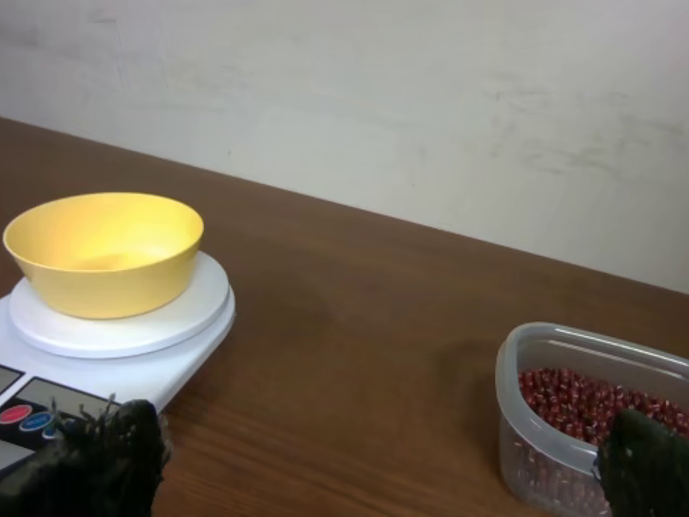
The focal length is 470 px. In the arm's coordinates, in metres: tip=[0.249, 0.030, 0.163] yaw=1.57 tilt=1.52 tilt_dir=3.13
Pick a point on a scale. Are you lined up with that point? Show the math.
Scale: pixel (23, 356)
Going straight down, the gripper lands: below the picture
Offset right in the picture ~ -0.205 m
Offset up in the picture ~ 0.157 m
Picture right, in the arm's axes = (cos(yaw), sin(yaw)) = (cos(1.57), sin(1.57)) = (0.001, 1.000)
Picture up, in the arm's axes = (-sin(yaw), cos(yaw)) = (-1.000, 0.001)
Move = offset right * picture right + offset up * picture up = -0.205 * (0.001, 1.000) + 0.157 * (-1.000, 0.001) = (-0.157, -0.205) m
Goal = tip + move = (0.249, 0.030) + (-0.157, -0.205) = (0.092, -0.175) m
Length of the move = sqrt((-0.157)**2 + (-0.205)**2) = 0.258 m
Lined up (within 0.02 m)? 0.258 >= 0.02, so no
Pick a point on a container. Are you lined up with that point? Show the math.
Container: pixel (546, 458)
Going straight down, the gripper lands: below the picture
Offset right in the picture ~ 0.106 m
Offset up in the picture ~ 0.102 m
Picture right, in the arm's axes = (cos(yaw), sin(yaw)) = (cos(1.57), sin(1.57)) = (0.001, 1.000)
Picture up, in the arm's axes = (-sin(yaw), cos(yaw)) = (-1.000, 0.001)
Move = offset right * picture right + offset up * picture up = 0.106 * (0.001, 1.000) + 0.102 * (-1.000, 0.001) = (-0.102, 0.106) m
Goal = tip + move = (0.249, 0.030) + (-0.102, 0.106) = (0.147, 0.136) m
Length of the move = sqrt((-0.102)**2 + 0.106**2) = 0.147 m
Lined up (within 0.02 m)? 0.147 >= 0.02, so no
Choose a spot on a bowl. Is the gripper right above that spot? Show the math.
Bowl: pixel (102, 246)
Going straight down, the gripper lands: below the picture
Offset right in the picture ~ -0.208 m
Offset up in the picture ~ 0.259 m
Picture right, in the arm's axes = (cos(yaw), sin(yaw)) = (cos(1.57), sin(1.57)) = (0.001, 1.000)
Picture up, in the arm's axes = (-sin(yaw), cos(yaw)) = (-1.000, 0.001)
Move = offset right * picture right + offset up * picture up = -0.208 * (0.001, 1.000) + 0.259 * (-1.000, 0.001) = (-0.259, -0.208) m
Goal = tip + move = (0.249, 0.030) + (-0.259, -0.208) = (-0.010, -0.178) m
Length of the move = sqrt((-0.259)**2 + (-0.208)**2) = 0.332 m
Lined up (within 0.02 m)? 0.332 >= 0.02, so no
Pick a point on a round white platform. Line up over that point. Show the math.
Round white platform: pixel (68, 336)
Going straight down, the gripper lands: below the picture
Offset right in the picture ~ -0.182 m
Offset up in the picture ~ 0.167 m
Picture right, in the arm's axes = (cos(yaw), sin(yaw)) = (cos(1.57), sin(1.57)) = (0.001, 1.000)
Picture up, in the arm's axes = (-sin(yaw), cos(yaw)) = (-1.000, 0.001)
Move = offset right * picture right + offset up * picture up = -0.182 * (0.001, 1.000) + 0.167 * (-1.000, 0.001) = (-0.167, -0.182) m
Goal = tip + move = (0.249, 0.030) + (-0.167, -0.182) = (0.082, -0.152) m
Length of the move = sqrt((-0.167)**2 + (-0.182)**2) = 0.247 m
Already lined up (within 0.02 m)? 0.247 >= 0.02, so no
